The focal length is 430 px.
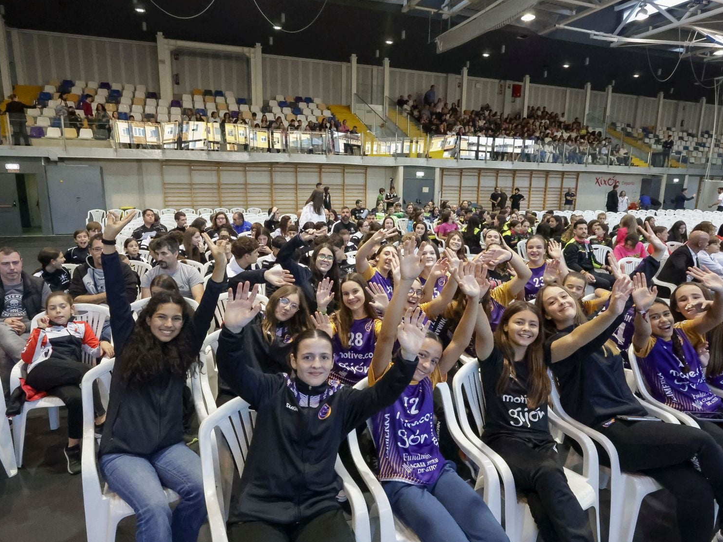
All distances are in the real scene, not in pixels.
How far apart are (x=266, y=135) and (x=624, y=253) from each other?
11.2 meters

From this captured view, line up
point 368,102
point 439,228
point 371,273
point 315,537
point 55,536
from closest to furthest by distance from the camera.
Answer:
point 315,537
point 55,536
point 371,273
point 439,228
point 368,102

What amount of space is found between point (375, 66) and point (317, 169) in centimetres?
625

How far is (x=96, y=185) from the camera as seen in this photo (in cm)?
1338

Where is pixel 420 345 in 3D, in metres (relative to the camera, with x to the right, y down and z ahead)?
(0.24, 0.30, 1.75)

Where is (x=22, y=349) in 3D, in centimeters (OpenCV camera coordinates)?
(-235, 54, 291)

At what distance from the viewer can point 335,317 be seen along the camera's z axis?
2.83 metres

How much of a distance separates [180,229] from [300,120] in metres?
10.6

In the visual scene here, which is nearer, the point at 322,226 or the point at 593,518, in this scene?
the point at 593,518

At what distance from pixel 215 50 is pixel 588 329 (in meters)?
18.3

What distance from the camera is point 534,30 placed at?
1428 cm

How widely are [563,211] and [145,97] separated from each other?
15.4m

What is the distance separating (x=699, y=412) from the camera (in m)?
2.42

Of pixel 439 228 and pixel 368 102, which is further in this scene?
pixel 368 102

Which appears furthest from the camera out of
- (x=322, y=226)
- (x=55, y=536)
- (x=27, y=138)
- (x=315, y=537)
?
(x=27, y=138)

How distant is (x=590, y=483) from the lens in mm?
2023

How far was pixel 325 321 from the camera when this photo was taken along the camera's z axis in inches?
92.1

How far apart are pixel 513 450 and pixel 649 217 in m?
11.2

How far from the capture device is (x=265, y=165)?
15789 mm

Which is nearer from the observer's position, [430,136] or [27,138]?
[27,138]

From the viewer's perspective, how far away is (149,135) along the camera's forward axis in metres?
12.8

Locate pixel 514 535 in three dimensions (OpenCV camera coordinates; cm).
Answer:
(68, 118, 194)

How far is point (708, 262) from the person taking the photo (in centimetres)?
500
